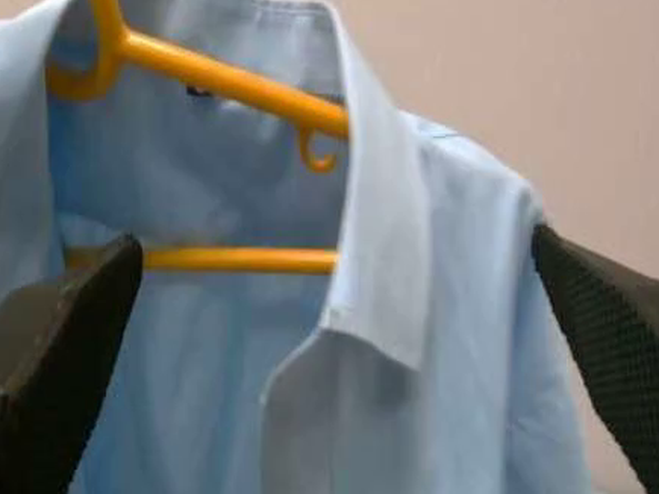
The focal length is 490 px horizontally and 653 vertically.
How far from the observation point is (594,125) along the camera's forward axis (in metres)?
0.57

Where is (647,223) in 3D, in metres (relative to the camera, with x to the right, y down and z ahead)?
(0.355, -0.020, 0.571)

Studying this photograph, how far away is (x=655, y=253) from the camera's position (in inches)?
22.54

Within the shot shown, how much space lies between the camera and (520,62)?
0.58 m

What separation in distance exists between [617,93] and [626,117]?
2.2 cm

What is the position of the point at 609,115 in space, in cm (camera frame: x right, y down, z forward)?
(31.2, -11.0, 56.9)

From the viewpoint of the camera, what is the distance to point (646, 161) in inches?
22.20

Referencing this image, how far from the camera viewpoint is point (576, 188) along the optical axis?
58.3 centimetres

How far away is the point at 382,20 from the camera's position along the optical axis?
2.019 feet

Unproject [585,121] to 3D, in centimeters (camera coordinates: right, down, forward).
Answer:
(28.8, -10.6, 57.4)

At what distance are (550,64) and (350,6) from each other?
24.3 centimetres

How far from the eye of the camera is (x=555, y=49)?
1.886ft

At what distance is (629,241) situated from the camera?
0.58 metres

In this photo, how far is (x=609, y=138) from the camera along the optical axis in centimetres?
57.0
